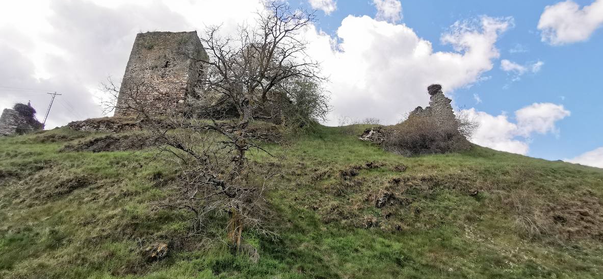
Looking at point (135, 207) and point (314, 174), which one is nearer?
point (135, 207)

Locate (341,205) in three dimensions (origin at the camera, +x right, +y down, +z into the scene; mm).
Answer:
(1632, 2689, 11889)

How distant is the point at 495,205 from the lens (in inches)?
476

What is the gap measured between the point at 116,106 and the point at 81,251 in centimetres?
411

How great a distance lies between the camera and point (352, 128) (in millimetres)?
24985

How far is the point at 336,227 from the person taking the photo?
34.8 feet

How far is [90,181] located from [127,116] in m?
11.7

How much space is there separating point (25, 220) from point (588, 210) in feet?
65.3

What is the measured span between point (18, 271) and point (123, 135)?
41.4ft

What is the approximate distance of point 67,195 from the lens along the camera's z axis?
11.0 metres

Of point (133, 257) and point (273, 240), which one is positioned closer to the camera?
point (133, 257)

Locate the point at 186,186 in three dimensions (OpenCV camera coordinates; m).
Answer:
(-3.47, 1.41, 8.90)

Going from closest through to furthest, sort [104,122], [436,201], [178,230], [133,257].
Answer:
[133,257] < [178,230] < [436,201] < [104,122]

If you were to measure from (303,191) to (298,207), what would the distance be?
4.85 ft

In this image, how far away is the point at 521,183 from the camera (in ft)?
45.5

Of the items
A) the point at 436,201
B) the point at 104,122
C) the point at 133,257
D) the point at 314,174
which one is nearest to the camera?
the point at 133,257

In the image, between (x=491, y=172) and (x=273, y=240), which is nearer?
(x=273, y=240)

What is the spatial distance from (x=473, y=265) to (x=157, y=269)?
349 inches

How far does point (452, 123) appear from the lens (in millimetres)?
22233

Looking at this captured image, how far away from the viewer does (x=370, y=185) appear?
44.9 feet

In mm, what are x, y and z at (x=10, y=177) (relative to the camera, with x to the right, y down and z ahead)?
(-11977, 1562, 12182)

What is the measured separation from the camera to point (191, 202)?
901 centimetres

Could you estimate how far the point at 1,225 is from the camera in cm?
884
